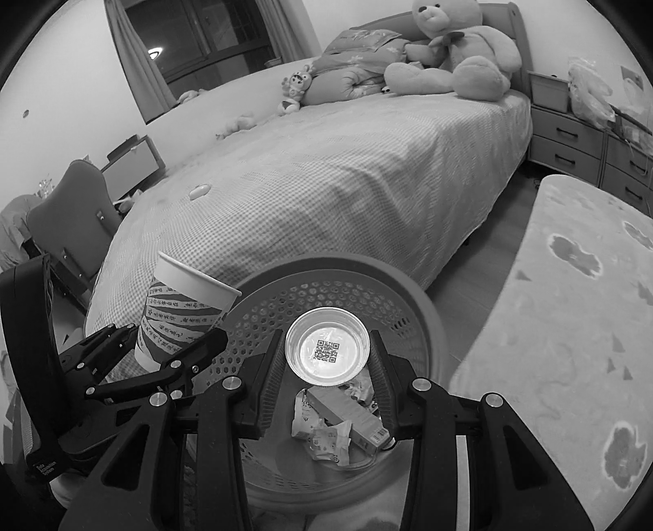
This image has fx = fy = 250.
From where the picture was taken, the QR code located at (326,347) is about 0.125 m away.
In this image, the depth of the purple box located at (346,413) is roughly 0.334 m.
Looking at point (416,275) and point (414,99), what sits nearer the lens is point (416,275).
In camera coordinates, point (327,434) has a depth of 0.319 m.
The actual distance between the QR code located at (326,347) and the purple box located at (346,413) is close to 0.271 m.
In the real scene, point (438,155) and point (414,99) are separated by 0.503 m, point to point.
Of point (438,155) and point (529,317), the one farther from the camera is point (438,155).
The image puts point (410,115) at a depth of 0.499 m.
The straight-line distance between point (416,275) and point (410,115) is 0.398 m.
